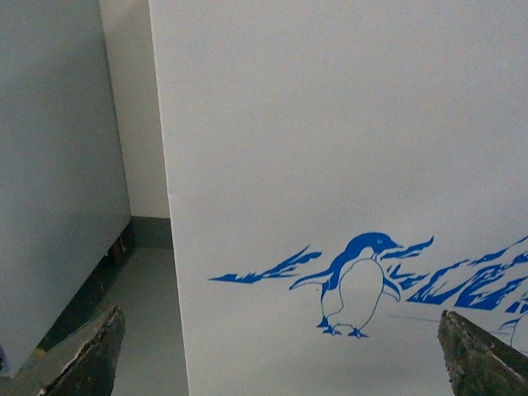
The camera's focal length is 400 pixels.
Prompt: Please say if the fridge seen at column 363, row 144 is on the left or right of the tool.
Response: right

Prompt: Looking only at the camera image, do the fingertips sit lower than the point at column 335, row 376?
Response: no

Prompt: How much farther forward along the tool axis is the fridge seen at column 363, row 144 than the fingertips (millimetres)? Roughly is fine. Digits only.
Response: 233

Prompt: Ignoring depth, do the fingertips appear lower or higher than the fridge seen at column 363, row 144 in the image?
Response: lower

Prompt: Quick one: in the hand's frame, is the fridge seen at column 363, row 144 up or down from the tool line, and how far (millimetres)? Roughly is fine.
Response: 23 down

